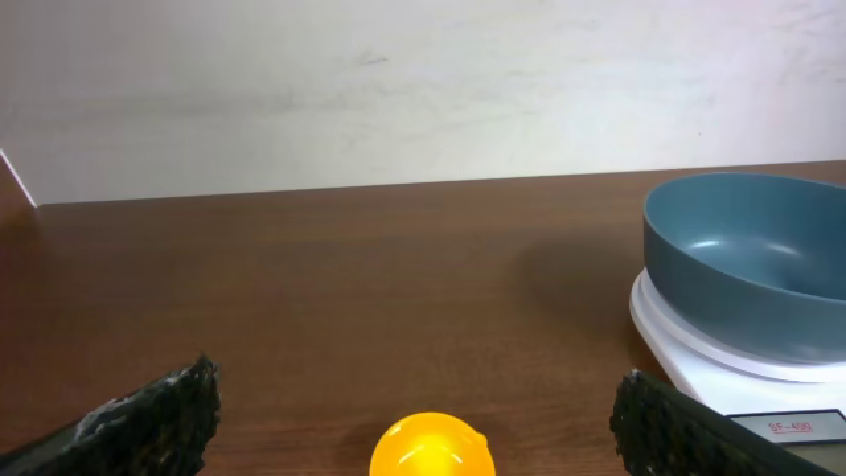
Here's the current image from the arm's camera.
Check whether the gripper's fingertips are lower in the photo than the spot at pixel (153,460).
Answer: no
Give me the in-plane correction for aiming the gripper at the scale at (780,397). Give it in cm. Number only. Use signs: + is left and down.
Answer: (-21.8, +12.8)
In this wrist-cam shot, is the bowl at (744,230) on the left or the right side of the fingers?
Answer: right
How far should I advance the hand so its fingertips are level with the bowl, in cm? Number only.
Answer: 25.0
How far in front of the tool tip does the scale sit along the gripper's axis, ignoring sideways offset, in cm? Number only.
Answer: 12.0
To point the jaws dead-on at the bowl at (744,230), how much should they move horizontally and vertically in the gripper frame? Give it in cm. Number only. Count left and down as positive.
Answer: (-26.7, +7.7)
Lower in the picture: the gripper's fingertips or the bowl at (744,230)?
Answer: the gripper's fingertips
